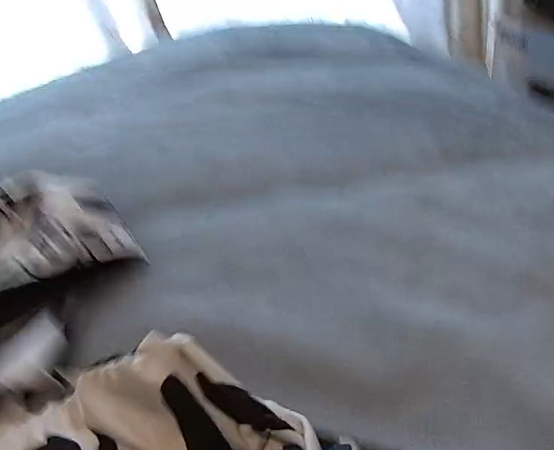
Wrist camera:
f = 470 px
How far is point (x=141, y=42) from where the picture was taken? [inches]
I'd say 36.1 in.
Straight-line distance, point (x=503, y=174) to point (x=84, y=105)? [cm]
Best guess: 52.8 cm.
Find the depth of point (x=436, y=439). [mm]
Point (x=436, y=439) sits about 166 mm away.
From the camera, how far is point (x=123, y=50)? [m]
It's roughly 0.903 m from the lens.
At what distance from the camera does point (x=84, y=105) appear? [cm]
I'd estimate 59.7 cm.
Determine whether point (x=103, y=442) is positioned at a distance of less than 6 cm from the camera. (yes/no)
no
